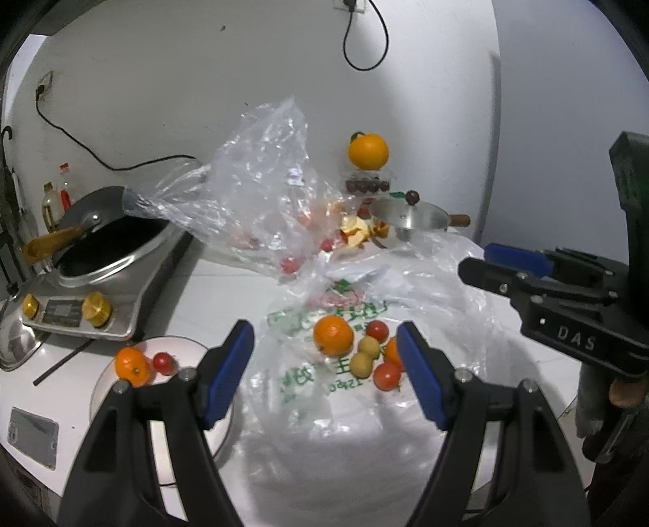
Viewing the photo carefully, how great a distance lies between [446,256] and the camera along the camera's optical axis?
0.31 metres

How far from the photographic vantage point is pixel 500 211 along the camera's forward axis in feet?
1.79

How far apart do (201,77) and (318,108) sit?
0.32 meters

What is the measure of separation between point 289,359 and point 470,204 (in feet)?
2.88

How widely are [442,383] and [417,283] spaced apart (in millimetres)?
269

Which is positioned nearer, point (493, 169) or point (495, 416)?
point (495, 416)

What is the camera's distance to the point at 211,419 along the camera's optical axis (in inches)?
2.40

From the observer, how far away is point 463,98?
0.59 meters

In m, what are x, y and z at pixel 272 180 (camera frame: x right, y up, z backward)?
(-0.077, 0.124, -0.357)

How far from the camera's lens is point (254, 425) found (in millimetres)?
186

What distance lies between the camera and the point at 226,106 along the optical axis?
0.50 meters

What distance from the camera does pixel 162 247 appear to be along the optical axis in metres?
0.32

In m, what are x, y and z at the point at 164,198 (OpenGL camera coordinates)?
(-0.294, 0.117, -0.382)

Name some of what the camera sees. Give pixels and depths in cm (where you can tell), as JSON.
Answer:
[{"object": "white plate", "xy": [179, 345], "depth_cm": 23.7}, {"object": "small tomato", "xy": [163, 363], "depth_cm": 21.4}, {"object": "tangerine", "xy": [131, 366], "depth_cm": 18.5}, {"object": "flattened printed bag", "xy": [345, 389], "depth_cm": 22.8}, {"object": "crumpled clear bag", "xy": [264, 183]}, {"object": "worktop", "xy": [227, 292], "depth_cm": 36.6}]

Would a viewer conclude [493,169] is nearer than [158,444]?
No

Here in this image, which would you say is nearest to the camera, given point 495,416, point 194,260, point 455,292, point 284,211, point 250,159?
point 495,416

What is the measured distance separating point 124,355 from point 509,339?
0.48 m

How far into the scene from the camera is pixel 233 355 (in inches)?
3.45
